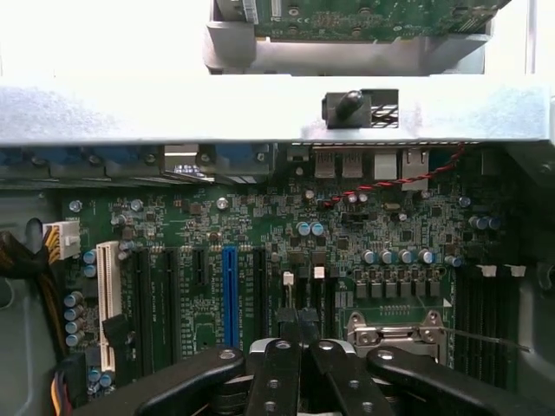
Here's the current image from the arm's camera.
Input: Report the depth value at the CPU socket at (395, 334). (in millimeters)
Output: 241
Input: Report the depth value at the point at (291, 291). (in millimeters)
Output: 238
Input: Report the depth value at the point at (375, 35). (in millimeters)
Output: 223
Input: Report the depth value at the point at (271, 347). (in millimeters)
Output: 104
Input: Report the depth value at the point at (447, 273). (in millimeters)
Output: 245
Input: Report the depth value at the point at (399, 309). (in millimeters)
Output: 245
